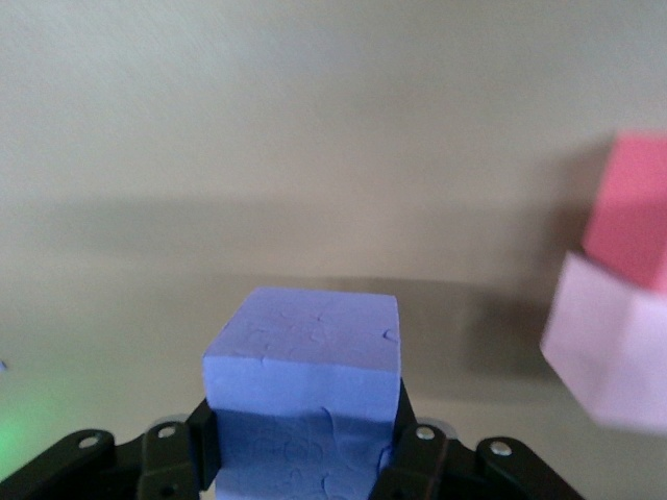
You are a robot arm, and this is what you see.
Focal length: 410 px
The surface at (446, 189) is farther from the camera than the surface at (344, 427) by 85 mm.
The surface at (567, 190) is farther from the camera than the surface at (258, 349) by 76 mm.
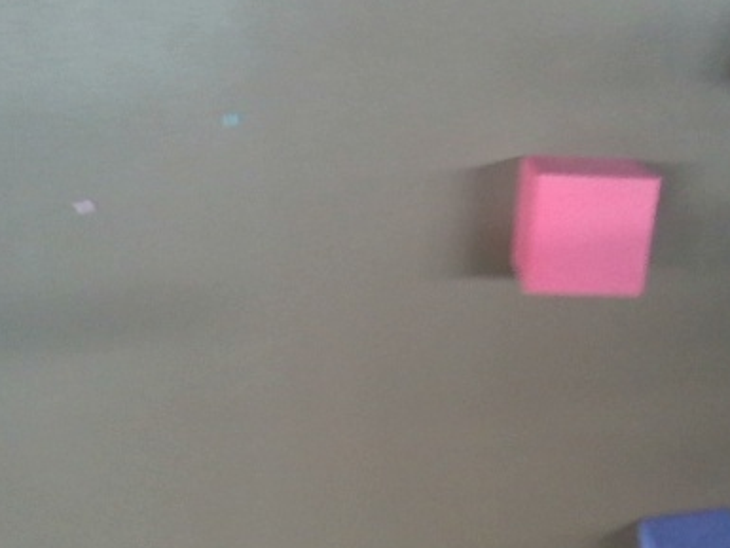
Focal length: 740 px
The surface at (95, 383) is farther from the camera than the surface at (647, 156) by 68 mm.
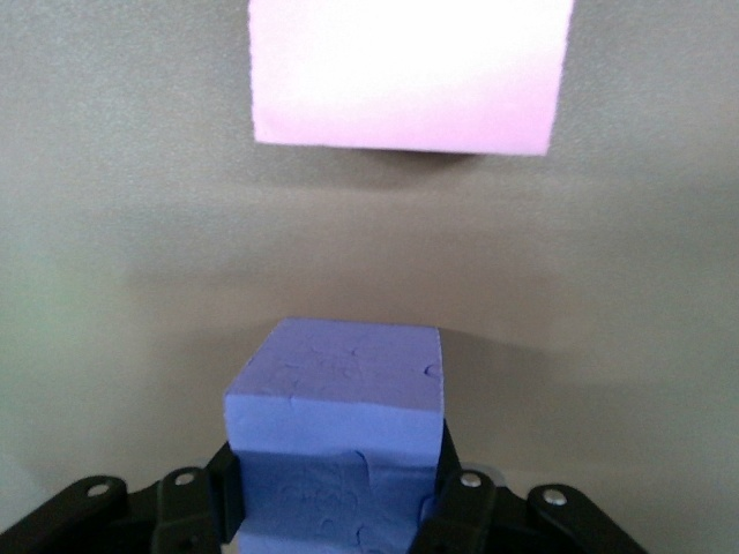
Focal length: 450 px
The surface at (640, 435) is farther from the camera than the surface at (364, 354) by 39 mm.
